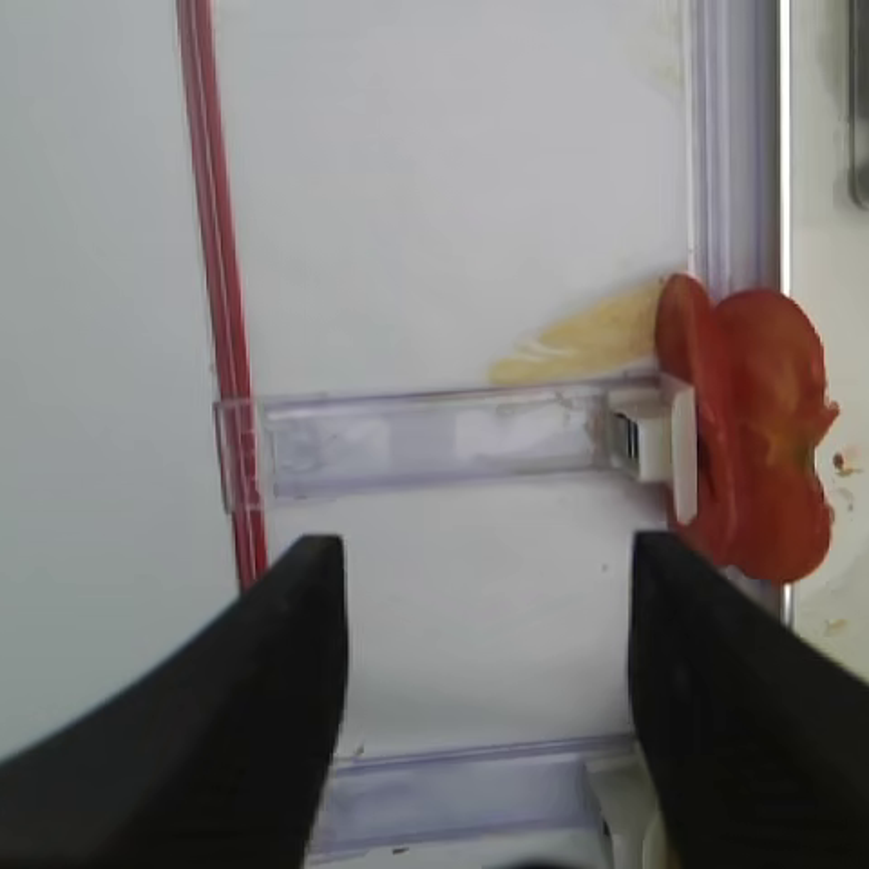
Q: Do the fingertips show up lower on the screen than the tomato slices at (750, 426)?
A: yes
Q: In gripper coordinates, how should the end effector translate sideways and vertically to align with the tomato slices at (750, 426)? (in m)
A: right 0.082 m / down 0.038 m
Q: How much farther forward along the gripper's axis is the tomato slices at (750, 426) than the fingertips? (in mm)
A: 145 mm
